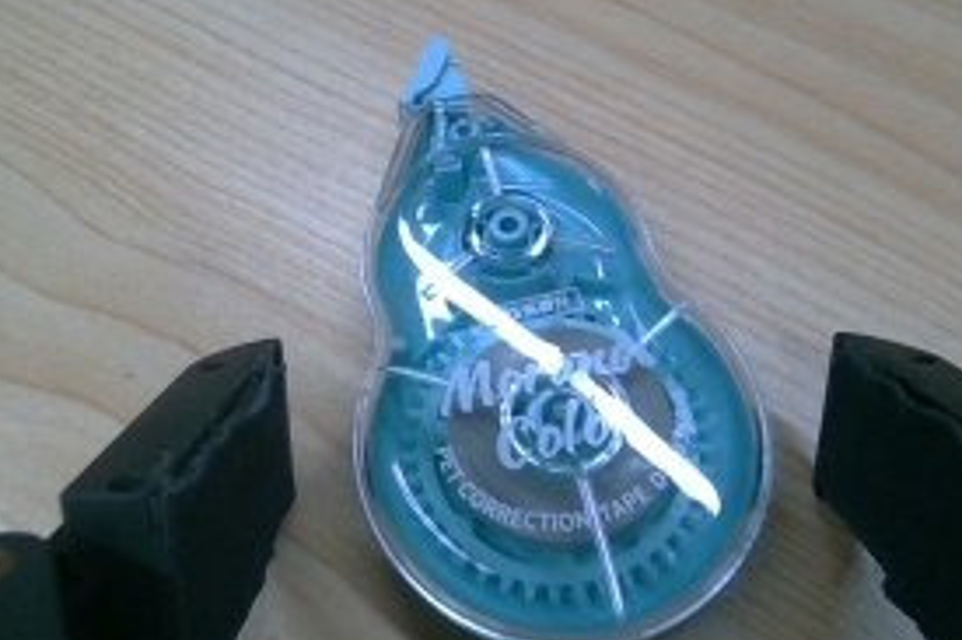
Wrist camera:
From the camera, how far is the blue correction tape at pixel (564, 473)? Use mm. approx. 90 mm
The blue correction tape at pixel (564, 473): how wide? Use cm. approx. 4.9 cm
